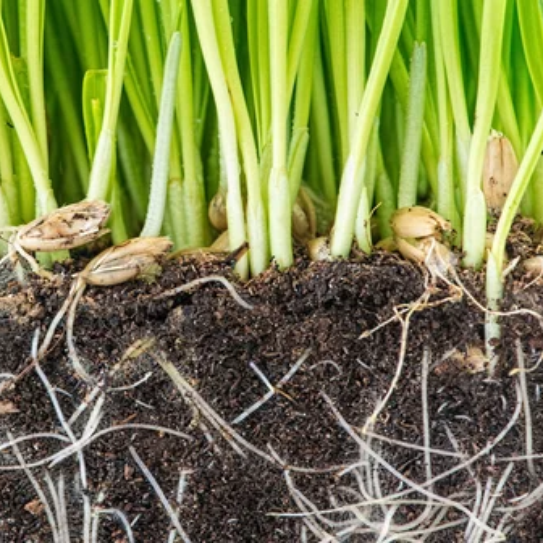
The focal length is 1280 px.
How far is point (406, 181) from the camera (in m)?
0.127
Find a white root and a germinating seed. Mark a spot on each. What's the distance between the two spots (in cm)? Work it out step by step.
White root: at (526, 409), depth: about 12.1 cm
Germinating seed: at (65, 227), depth: about 11.7 cm
Gap across the image: about 4.6 cm
Depth gap = 12.1 - 11.7 = 0.4 cm
Distance = sqrt(gap across the image^2 + depth gap^2) = sqrt(4.6^2 + 0.4^2) = 4.6 cm
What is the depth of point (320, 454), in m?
0.122
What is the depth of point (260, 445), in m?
0.121
